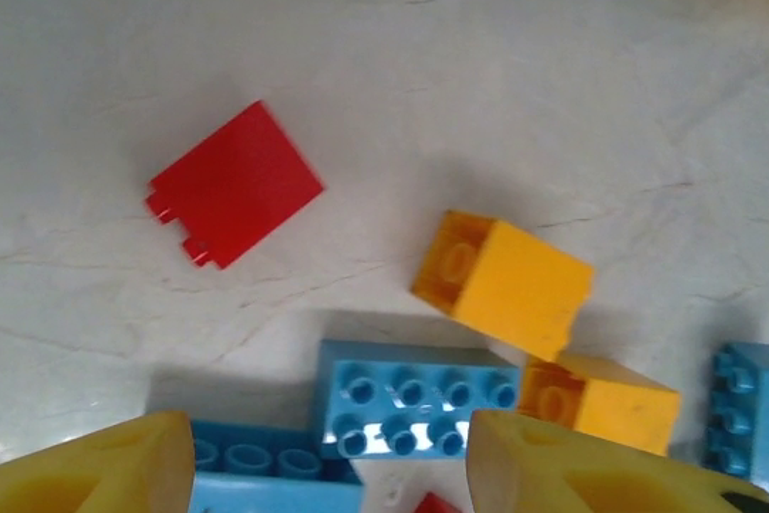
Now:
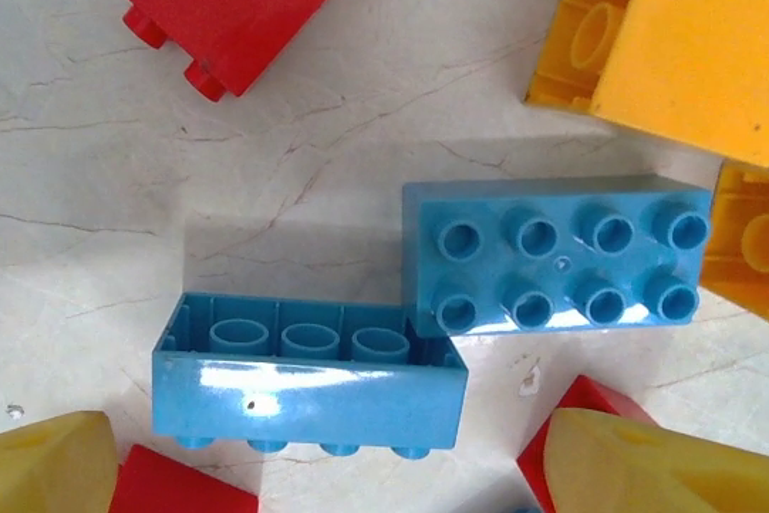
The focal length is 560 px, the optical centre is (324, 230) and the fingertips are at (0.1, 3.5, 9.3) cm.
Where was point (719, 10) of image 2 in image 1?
[528, 267]
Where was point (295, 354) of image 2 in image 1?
[240, 471]
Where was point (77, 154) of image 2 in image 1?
[75, 287]
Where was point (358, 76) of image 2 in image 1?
[302, 259]
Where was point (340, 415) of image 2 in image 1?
out of view
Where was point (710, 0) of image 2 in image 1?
[523, 261]
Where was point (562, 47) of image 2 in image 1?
[437, 261]
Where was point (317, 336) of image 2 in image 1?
[254, 455]
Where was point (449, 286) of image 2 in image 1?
[351, 422]
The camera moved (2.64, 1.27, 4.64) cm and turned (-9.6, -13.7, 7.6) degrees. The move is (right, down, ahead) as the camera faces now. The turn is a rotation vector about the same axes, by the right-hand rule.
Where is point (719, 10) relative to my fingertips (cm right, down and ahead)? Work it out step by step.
Match in image 1: (528, 267)
Lens distortion: small
Without the rotation = (528, 267) rotated by (9.6, 13.7, -7.6) degrees = (697, 130)
Parallax in y = 130 - 10 = 120 px
Pixels from centre = 130 - 230 = -100 px
Depth = (focal length * move down - pixels from centre * move ahead) / parallax = (560 * 1.27 - (-100) * 4.64) / 120 = (711.2 - (-464)) / 120 = 1175.2 / 120 = 9.8 cm
Right of the camera = (x - centre x) * depth / focal length = (719 - 324) * 9.8 / 560 = 6.9 cm
Down from the camera = (y - centre y) * depth / focal length = (10 - 230) * 9.8 / 560 = -3.9 cm
Offset = (right, down, depth) - fingertips = (6.9, -3.9, 9.8) - (0.1, 3.5, 9.3) = (6.8, -7.4, 0.5) cm
Between the fingers? no
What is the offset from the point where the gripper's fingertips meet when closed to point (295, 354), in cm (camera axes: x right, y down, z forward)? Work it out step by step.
Match in image 1: (240, 471)
Lens distortion: small
Without the rotation = (240, 471) rotated by (9.6, 13.7, -7.6) degrees = (400, 366)
Parallax in x = 400 - 295 = 105 px
Pixels from centre = 400 - 324 = 76 px
Depth = (focal length * move right - pixels from centre * move ahead) / parallax = (560 * 2.64 - 76 * 4.64) / 105 = (1478.4 - 352.64) / 105 = 1125.76 / 105 = 10.7 cm
Right of the camera = (x - centre x) * depth / focal length = (295 - 324) * 10.7 / 560 = -0.6 cm
Down from the camera = (y - centre y) * depth / focal length = (354 - 230) * 10.7 / 560 = 2.4 cm
Offset = (right, down, depth) - fingertips = (-0.6, 2.4, 10.7) - (0.1, 3.5, 9.3) = (-0.7, -1.1, 1.4) cm
Between the fingers? no
